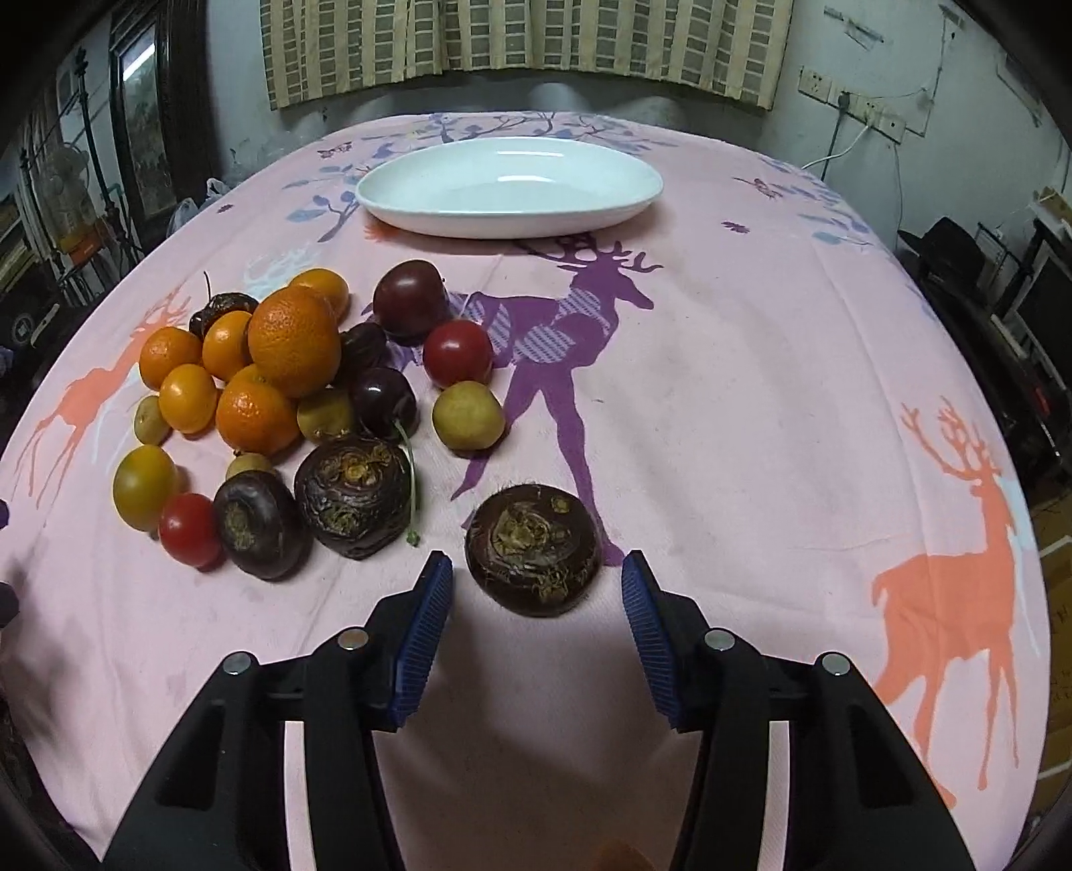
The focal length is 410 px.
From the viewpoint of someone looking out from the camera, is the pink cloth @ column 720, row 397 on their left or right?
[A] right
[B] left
A
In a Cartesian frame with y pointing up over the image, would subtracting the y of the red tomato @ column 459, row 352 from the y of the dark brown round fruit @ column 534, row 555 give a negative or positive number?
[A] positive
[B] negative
B
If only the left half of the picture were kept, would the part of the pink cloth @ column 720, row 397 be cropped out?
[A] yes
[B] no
A
